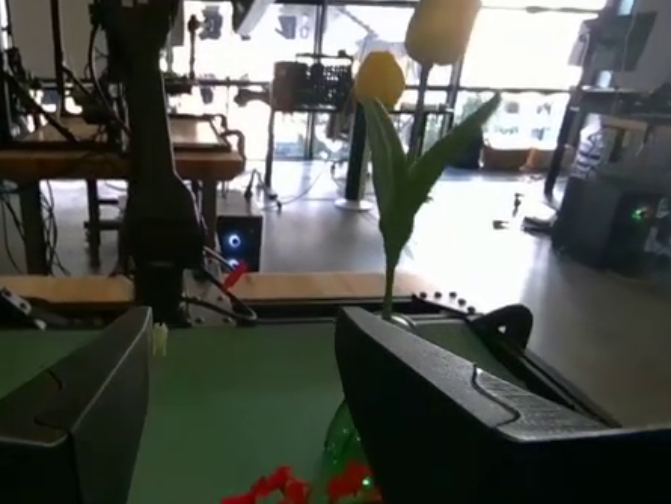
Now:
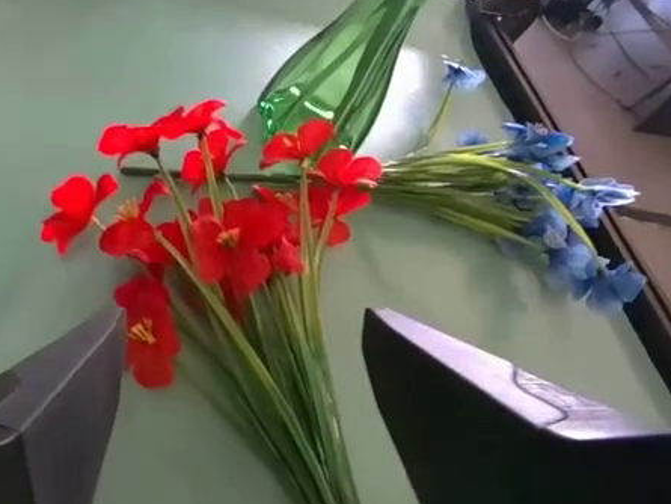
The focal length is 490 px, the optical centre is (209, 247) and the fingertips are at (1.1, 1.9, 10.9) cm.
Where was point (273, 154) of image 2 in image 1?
[335, 491]
